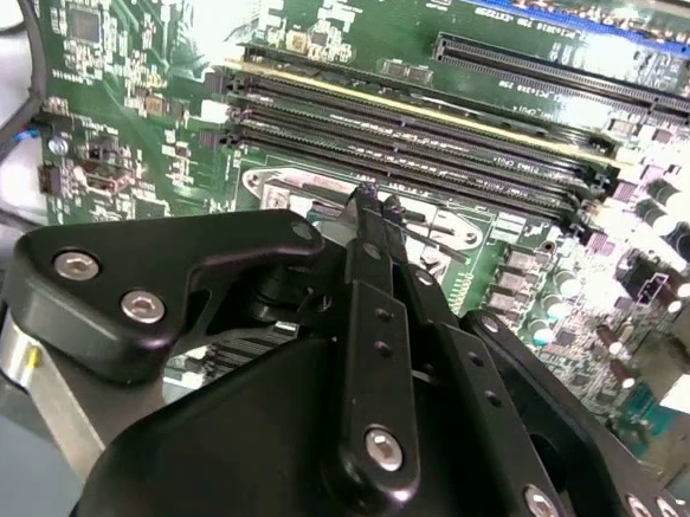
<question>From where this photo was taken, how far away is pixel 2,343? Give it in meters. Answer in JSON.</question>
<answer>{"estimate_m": 0.073}</answer>
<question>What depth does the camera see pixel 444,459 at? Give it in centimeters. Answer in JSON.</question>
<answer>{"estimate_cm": 7.5}</answer>
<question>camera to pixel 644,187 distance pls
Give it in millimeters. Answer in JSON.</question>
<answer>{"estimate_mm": 182}</answer>
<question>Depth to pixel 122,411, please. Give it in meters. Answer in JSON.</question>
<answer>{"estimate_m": 0.066}</answer>
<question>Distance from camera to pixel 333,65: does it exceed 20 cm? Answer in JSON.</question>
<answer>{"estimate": false}</answer>
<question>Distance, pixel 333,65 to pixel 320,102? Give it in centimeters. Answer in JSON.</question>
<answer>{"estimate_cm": 1.4}</answer>
